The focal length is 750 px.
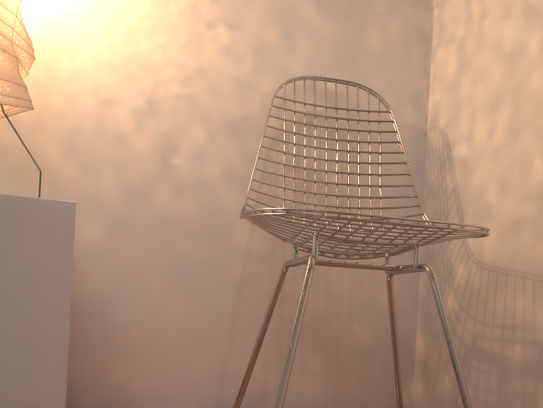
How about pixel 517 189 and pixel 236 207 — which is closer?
pixel 517 189

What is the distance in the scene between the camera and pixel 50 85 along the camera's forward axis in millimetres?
1877

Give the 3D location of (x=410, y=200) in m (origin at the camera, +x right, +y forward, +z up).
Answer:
(0.41, 2.21, 0.01)

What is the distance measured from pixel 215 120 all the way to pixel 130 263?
43 centimetres

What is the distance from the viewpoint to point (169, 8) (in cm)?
201

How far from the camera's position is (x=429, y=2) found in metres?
2.31

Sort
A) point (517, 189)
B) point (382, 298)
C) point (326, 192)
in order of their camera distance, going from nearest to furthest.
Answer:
1. point (517, 189)
2. point (326, 192)
3. point (382, 298)

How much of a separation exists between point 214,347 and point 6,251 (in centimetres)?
72

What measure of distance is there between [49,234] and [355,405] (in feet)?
3.48

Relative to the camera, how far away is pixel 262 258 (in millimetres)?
2022

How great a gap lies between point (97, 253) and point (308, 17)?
86 cm

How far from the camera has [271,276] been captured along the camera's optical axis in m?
2.03

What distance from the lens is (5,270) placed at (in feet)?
4.45

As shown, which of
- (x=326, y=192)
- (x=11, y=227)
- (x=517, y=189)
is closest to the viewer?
(x=11, y=227)

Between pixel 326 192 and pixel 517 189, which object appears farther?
pixel 326 192

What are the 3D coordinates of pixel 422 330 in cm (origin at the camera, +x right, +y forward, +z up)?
(44, 215, -36)

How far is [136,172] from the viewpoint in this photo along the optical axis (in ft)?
6.32

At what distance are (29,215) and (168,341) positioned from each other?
0.63 meters

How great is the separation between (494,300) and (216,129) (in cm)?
84

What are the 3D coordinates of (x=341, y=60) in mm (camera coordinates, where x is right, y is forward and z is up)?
(198, 2179, 395)

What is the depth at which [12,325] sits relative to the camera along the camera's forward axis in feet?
4.42

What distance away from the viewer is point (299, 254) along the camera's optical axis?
206cm
